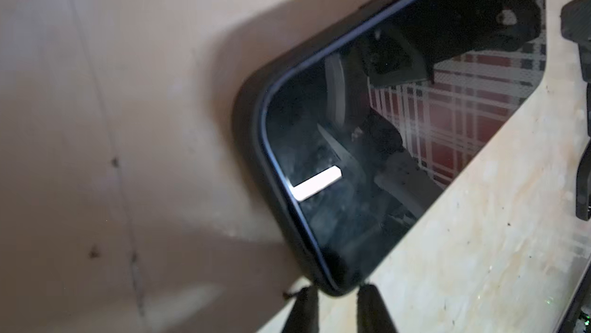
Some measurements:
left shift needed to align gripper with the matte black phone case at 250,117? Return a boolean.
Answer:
true
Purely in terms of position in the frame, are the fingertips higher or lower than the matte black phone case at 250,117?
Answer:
lower
